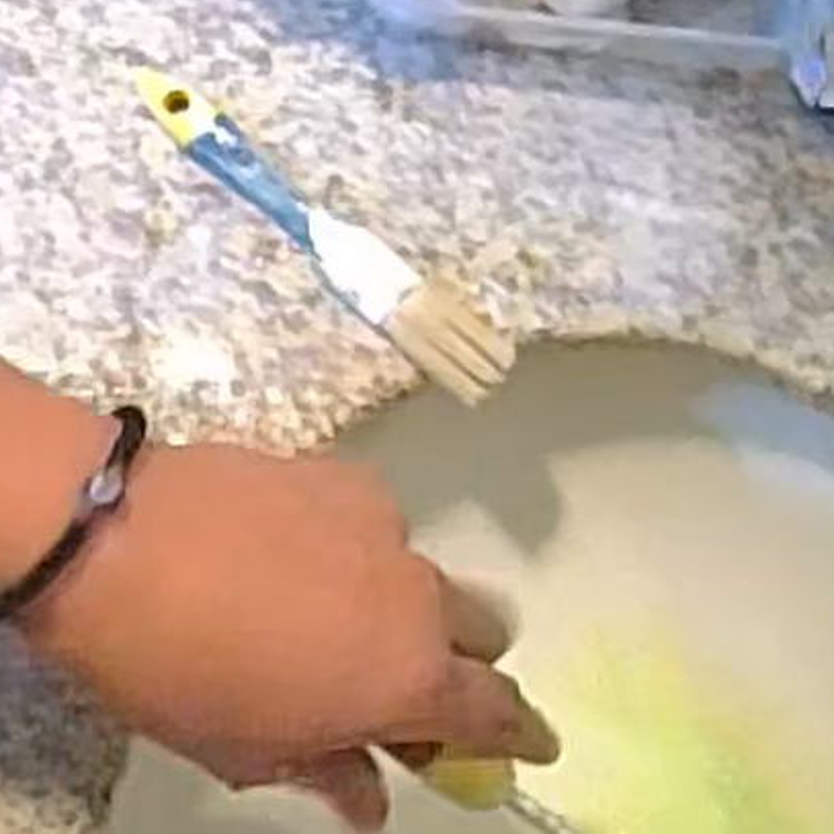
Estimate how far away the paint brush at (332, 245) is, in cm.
53.6
